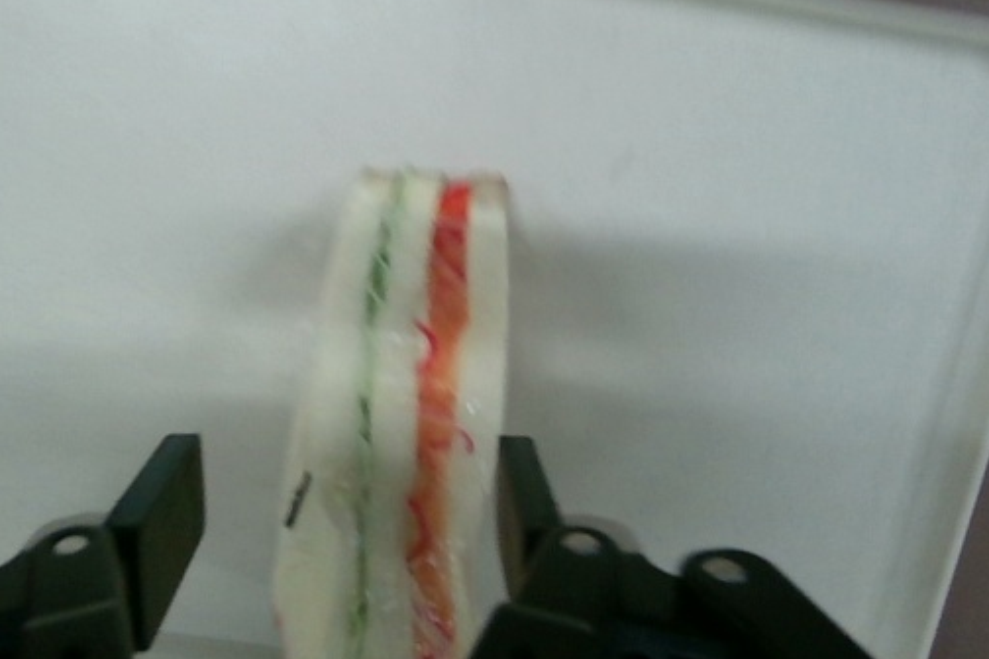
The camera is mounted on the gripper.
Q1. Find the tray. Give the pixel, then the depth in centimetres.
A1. (73, 132), 24.0 cm

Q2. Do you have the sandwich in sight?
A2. yes

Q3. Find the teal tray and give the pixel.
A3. teal tray not found

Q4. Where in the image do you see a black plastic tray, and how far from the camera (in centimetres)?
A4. no black plastic tray in view

